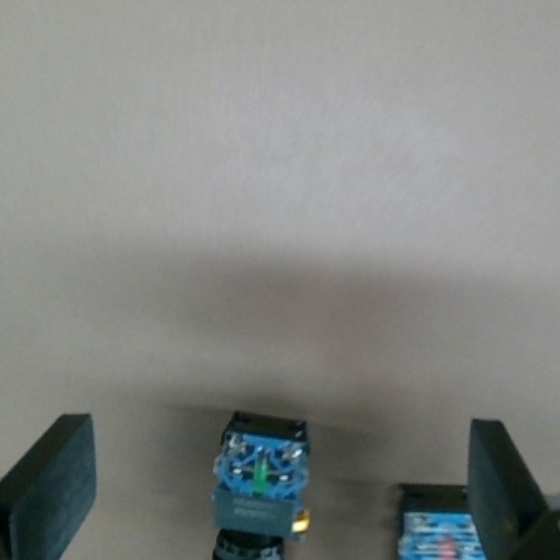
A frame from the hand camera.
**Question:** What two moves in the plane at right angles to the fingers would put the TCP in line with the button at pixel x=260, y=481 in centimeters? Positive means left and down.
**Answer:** (+1.6, +6.0)

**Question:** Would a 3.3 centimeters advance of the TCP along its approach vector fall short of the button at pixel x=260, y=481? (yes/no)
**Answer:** yes

